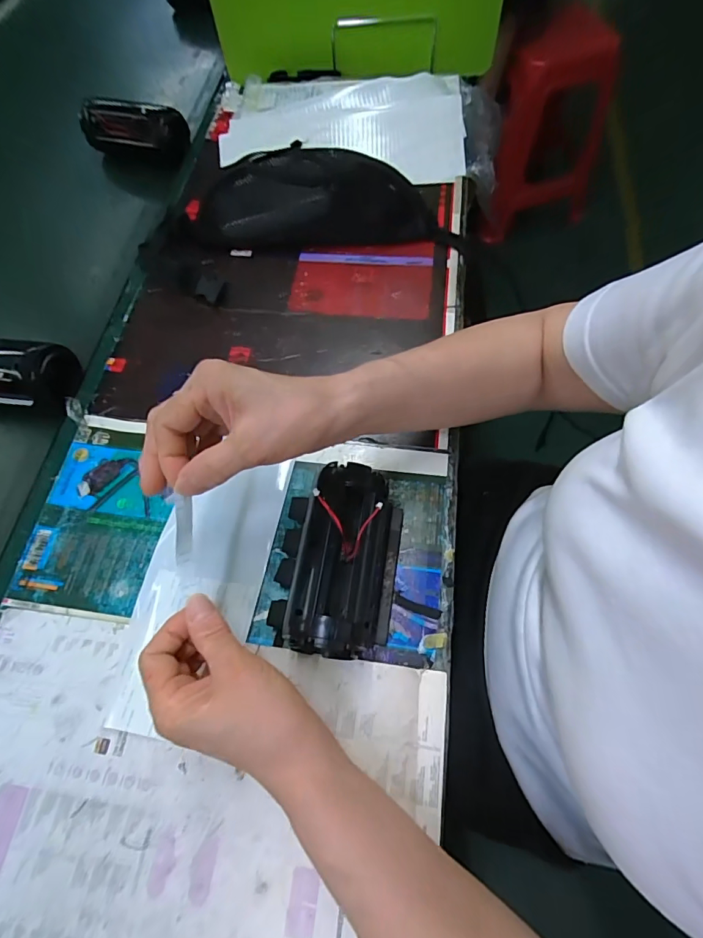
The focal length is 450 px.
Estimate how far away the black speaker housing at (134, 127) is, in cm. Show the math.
Edge pixels: (80, 124), (189, 129)
Real size ≈ 15.9 cm
Size in the image = √((189 − 80)² + (129 − 124)²) = 109 px
Distance from the camera = focal length × real size ÷ size in the image = 450 × 15.9 ÷ 109 = 65.6 cm
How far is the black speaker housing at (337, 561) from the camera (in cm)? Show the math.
Edge pixels: (361, 466), (324, 656)
Real size ≈ 15.3 cm
Size in the image = √((361 − 324)² + (656 − 466)²) = 194 px
Distance from the camera = focal length × real size ÷ size in the image = 450 × 15.3 ÷ 194 = 35.5 cm
